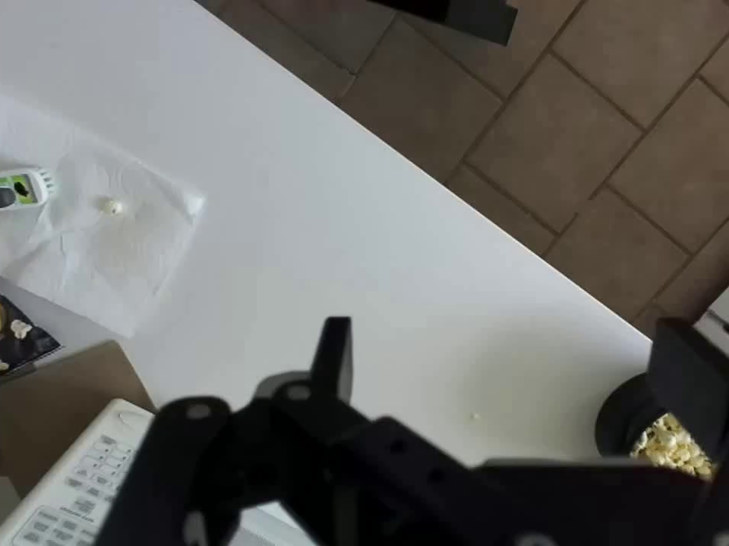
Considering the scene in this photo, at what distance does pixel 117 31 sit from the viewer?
0.550 metres

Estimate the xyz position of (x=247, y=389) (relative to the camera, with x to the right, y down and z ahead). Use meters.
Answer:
(-0.137, 0.138, 0.667)

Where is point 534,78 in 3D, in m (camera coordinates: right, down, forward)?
(0.383, -0.439, 1.239)

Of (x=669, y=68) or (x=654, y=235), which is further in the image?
(x=654, y=235)

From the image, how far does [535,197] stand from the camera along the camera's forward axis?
1.324 metres

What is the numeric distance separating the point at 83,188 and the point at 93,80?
11.0 cm

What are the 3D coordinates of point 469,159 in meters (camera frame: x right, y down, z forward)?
(0.249, -0.268, 1.302)

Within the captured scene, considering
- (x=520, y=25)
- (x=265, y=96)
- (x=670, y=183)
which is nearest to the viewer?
(x=265, y=96)

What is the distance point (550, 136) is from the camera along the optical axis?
127.8cm

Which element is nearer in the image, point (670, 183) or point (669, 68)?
point (669, 68)

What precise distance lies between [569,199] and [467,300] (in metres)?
0.819

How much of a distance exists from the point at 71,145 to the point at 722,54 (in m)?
1.314

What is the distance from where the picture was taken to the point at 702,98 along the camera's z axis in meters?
1.240

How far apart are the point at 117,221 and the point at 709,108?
127.6 centimetres

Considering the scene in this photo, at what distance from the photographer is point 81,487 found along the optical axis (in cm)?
52.3

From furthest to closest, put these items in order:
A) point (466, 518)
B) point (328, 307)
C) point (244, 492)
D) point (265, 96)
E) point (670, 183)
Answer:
point (670, 183)
point (328, 307)
point (265, 96)
point (244, 492)
point (466, 518)

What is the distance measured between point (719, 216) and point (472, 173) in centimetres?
62.1

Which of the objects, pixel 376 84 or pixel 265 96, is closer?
pixel 265 96

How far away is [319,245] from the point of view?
0.610 metres

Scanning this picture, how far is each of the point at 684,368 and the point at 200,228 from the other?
0.541 m

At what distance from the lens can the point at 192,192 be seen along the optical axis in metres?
0.593

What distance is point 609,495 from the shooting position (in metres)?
0.086

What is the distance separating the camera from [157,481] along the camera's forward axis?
9.1 centimetres
